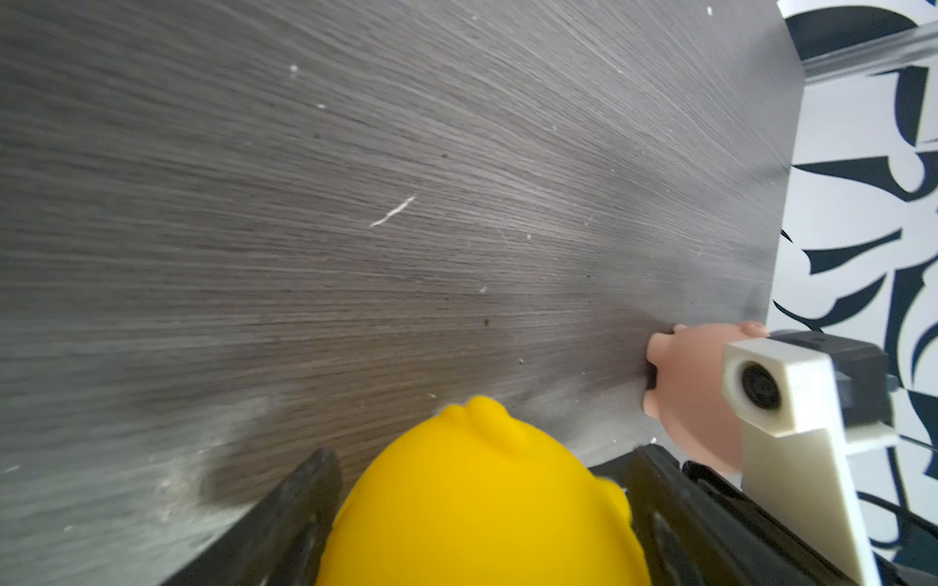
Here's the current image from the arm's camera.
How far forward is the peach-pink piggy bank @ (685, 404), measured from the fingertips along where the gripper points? The peach-pink piggy bank @ (685, 404) is 124 mm ahead.
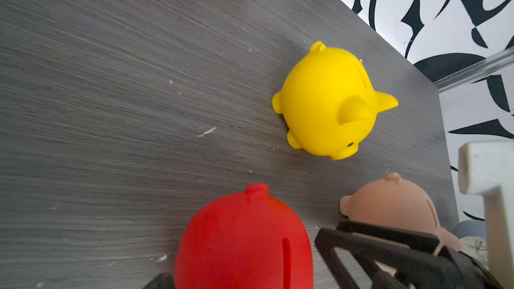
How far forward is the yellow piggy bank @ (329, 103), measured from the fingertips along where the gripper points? The yellow piggy bank @ (329, 103) is 148 mm ahead.
